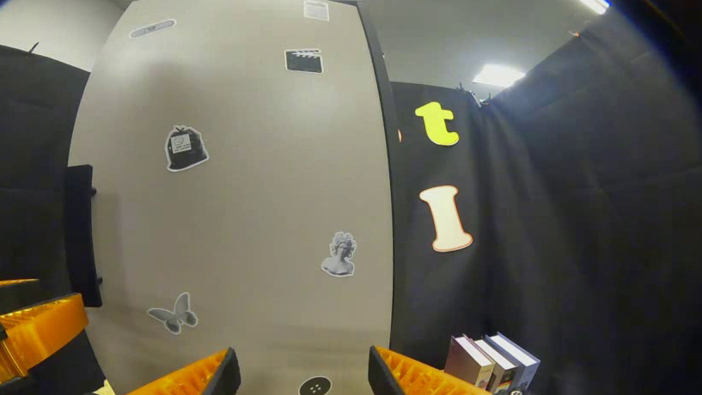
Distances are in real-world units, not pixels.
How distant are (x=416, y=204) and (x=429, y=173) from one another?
179 mm

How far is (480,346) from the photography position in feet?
1.394

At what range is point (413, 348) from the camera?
798 mm

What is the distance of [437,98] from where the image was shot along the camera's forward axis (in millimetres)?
1334

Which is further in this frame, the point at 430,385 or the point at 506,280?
the point at 506,280

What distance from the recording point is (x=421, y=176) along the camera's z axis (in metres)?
1.125

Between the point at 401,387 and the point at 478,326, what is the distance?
1004 millimetres

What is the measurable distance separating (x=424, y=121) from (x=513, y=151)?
0.456m

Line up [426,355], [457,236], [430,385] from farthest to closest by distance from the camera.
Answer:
[457,236]
[426,355]
[430,385]

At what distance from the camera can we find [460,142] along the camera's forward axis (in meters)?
1.218

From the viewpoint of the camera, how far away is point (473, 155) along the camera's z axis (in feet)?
3.900

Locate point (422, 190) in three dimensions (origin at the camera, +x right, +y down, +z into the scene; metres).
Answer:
(0.292, -0.038, 1.095)

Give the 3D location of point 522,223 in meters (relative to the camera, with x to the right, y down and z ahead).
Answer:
(0.670, 0.087, 0.902)

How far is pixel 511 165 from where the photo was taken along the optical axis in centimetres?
102.2

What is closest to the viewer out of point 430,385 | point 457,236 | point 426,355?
point 430,385

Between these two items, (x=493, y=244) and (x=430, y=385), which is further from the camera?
(x=493, y=244)

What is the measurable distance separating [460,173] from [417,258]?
0.483m

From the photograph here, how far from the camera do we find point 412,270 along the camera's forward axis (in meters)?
0.927

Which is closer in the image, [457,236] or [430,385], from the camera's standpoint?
[430,385]

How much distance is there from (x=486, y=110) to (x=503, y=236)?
2.382ft

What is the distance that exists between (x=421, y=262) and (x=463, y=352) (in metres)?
0.519

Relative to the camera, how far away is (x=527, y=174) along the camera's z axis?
3.083ft

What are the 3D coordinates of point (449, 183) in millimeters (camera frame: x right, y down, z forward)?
(424, -76, 1119)
